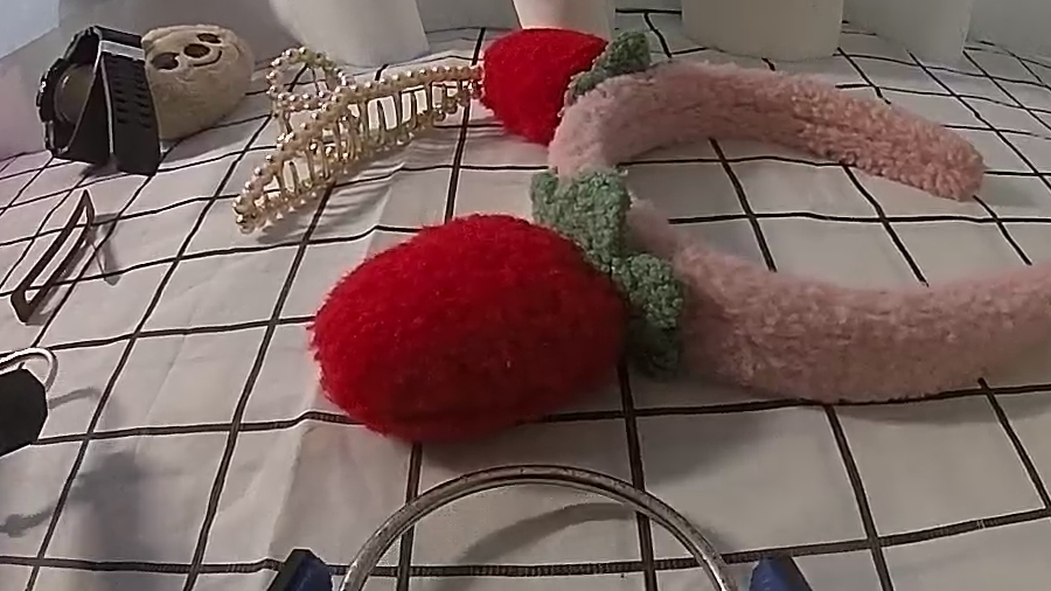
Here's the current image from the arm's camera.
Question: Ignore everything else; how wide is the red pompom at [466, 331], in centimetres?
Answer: 6.4 cm

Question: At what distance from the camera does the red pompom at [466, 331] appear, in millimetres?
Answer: It's 139 mm away.

